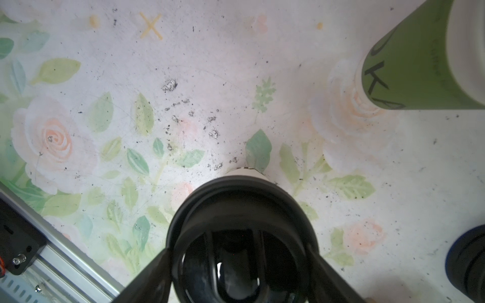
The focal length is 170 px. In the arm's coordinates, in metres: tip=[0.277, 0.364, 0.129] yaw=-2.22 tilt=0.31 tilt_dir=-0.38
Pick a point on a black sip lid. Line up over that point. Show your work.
Black sip lid: pixel (240, 253)
Spot straight below the gripper: (235, 257)
Error right in the image ≈ 0.003 m
Error up in the image ≈ 0.007 m
Image right, in the arm's axes = (cos(yaw), sin(yaw)) = (cos(-2.22), sin(-2.22)) = (-0.605, -0.797)
Image up, in the arm's axes = (-sin(yaw), cos(yaw)) = (0.797, -0.605)
Move = error right · image right + error up · image up = 0.003 · (-0.605, -0.797) + 0.007 · (0.797, -0.605) = (0.004, -0.007) m
Target = tip + move = (0.277, 0.364) + (0.004, -0.007) = (0.281, 0.357) m
Distance to move = √(0.004² + (-0.007)²) = 0.008 m
Lined up to begin with (within 0.02 m)? 0.008 < 0.02, so yes
